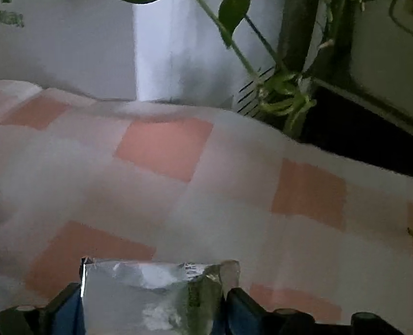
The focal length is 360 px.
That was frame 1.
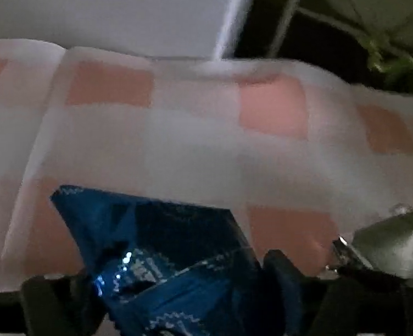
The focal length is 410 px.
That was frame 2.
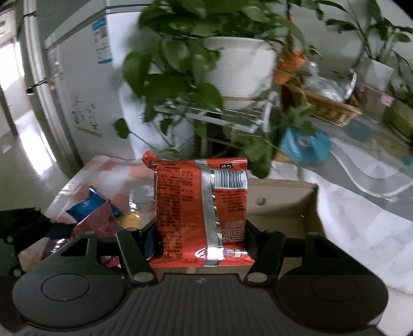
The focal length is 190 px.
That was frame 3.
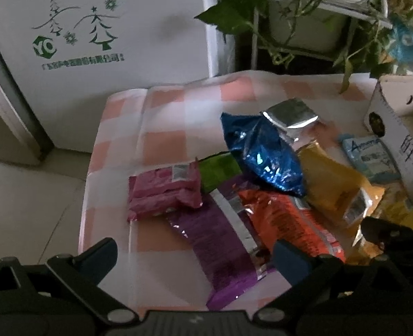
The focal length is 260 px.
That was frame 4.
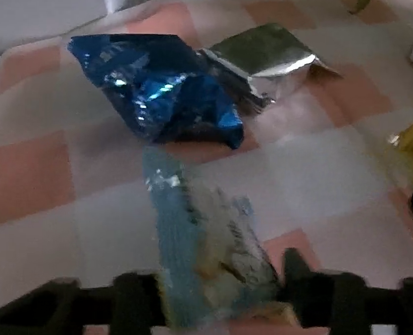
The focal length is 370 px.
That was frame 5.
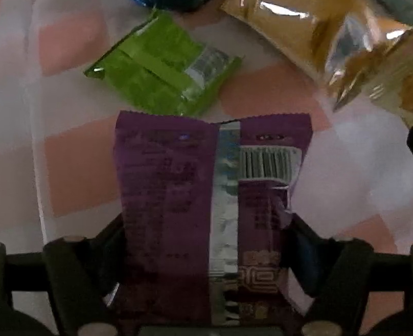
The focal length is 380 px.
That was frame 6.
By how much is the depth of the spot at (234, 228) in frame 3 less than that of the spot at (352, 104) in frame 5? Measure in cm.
12.0
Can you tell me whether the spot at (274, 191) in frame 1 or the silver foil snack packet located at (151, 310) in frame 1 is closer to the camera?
silver foil snack packet located at (151, 310) in frame 1
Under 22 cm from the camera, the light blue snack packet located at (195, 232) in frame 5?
yes
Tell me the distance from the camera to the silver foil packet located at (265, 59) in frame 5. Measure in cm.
23.2
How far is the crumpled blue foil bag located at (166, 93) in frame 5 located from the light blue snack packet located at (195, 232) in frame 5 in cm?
8.3
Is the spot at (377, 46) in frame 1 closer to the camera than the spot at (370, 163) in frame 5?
no
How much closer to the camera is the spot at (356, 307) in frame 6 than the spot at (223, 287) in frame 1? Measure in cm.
6.5
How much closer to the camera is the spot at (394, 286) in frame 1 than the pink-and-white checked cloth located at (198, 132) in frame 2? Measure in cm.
5.3
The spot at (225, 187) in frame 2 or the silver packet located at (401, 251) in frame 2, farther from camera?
spot at (225, 187) in frame 2
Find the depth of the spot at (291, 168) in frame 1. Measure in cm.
26.0
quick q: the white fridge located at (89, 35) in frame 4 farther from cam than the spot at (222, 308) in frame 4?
yes
